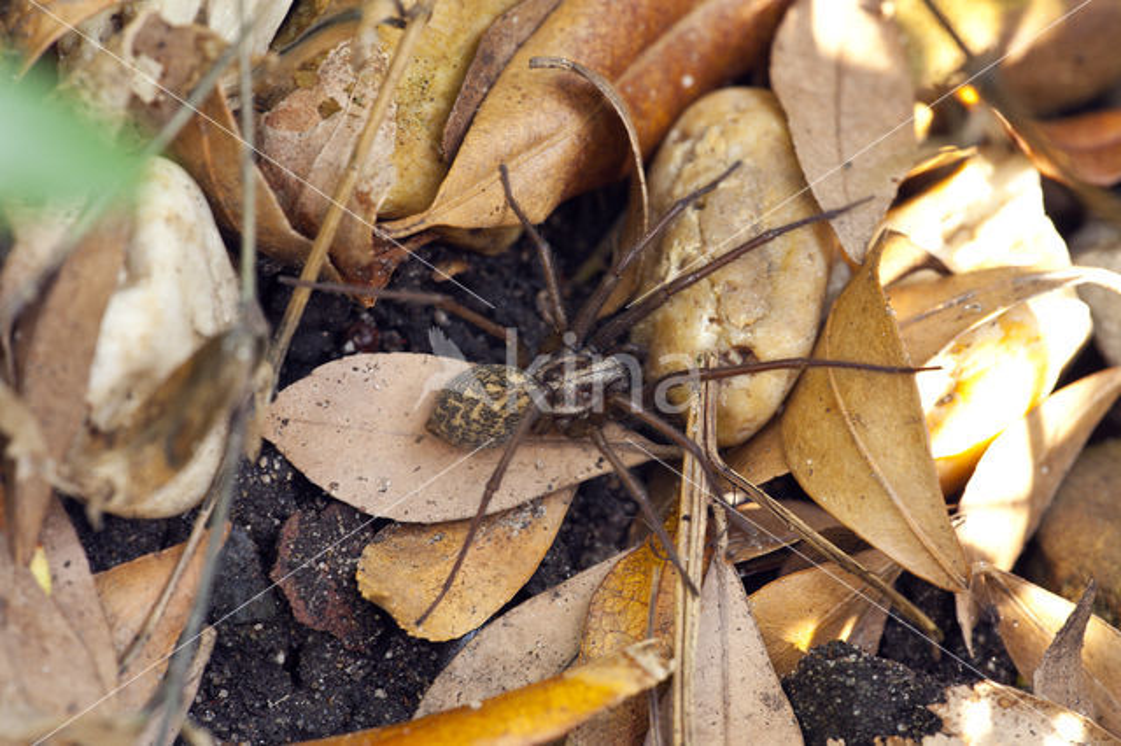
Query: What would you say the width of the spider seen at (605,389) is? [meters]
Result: The spider seen at (605,389): about 0.06 m.
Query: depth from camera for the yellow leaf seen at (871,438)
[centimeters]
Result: Roughly 13 cm from the viewpoint.
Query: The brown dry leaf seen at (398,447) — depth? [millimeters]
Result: It's 131 mm away.
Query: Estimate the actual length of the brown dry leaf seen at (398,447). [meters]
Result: I'd say 0.04 m.
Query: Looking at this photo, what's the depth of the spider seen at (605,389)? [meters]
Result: It's about 0.14 m away.
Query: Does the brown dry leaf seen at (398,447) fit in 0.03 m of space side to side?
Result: Yes.
